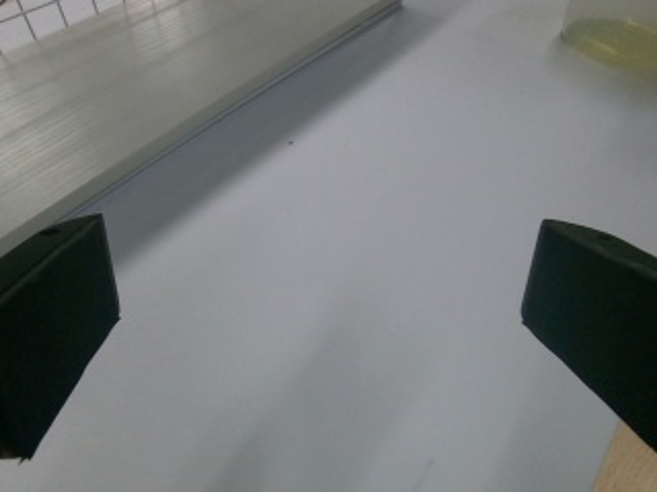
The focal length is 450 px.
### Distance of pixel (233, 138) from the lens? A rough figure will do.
26 centimetres

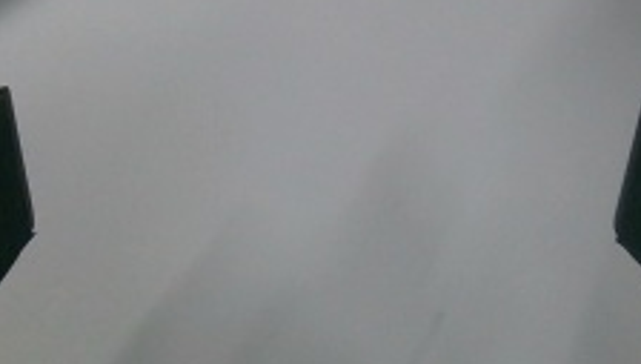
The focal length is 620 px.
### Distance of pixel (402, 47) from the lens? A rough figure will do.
18 centimetres

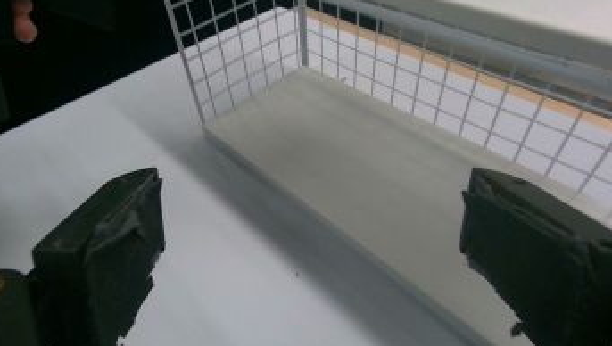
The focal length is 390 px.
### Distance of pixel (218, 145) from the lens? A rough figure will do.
40 centimetres

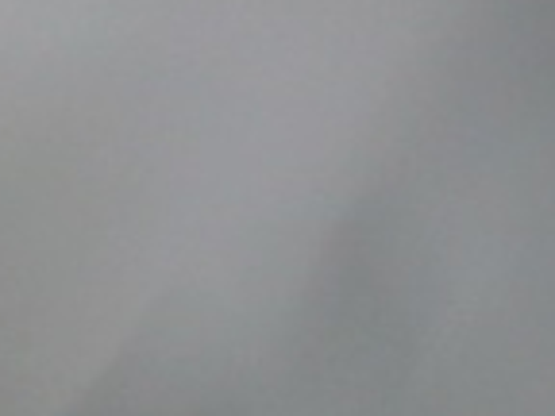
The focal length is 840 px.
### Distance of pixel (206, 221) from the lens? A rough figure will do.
16 centimetres

